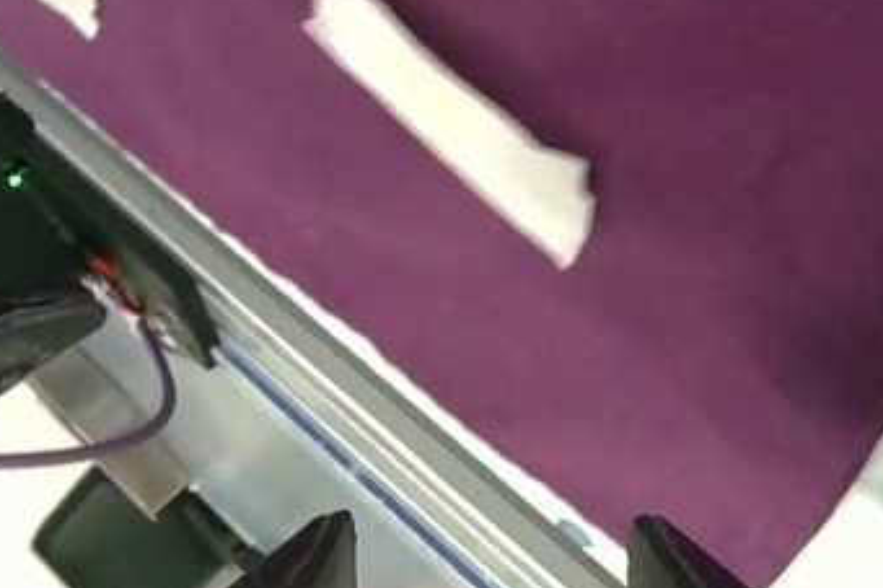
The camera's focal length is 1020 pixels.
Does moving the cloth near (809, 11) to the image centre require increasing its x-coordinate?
No
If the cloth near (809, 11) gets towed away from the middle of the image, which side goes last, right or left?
Left
